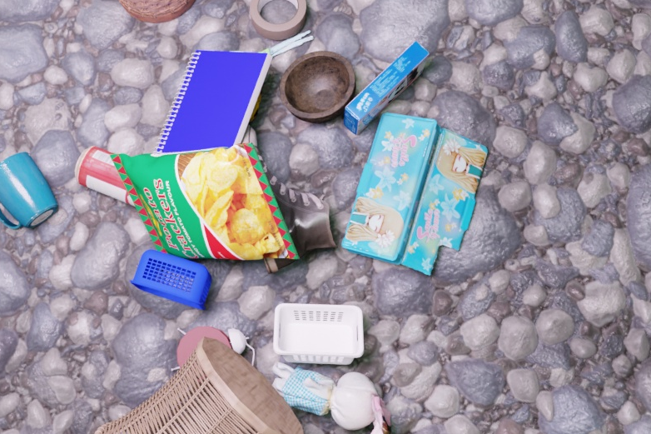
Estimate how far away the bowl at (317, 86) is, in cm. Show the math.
Opposite edges: (280, 86), (355, 86)
Actual size ≈ 12.0 cm
Apparent size = 355 - 280 = 75 px
Focal length ≈ 760 px
Depth = focal length × actual size / apparent size = 760 × 12.0 / 75 = 121.6 cm
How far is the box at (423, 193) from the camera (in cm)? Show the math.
Opposite edges: (433, 119), (389, 262)
Actual size ≈ 22.8 cm
Apparent size = √((433 - 389)² + (262 - 119)²) = 150 px
Depth = focal length × actual size / apparent size = 760 × 22.8 / 150 = 115.5 cm
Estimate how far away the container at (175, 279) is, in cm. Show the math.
Opposite edges: (136, 267), (209, 291)
Actual size ≈ 11.6 cm
Apparent size = √((209 - 136)² + (291 - 267)²) = 77 px
Depth = focal length × actual size / apparent size = 760 × 11.6 / 77 = 114.5 cm
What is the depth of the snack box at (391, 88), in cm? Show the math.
Opposite edges: (345, 126), (426, 49)
Actual size ≈ 17.5 cm
Apparent size = √((426 - 345)² + (126 - 49)²) = 112 px
Depth = focal length × actual size / apparent size = 760 × 17.5 / 112 = 118.8 cm
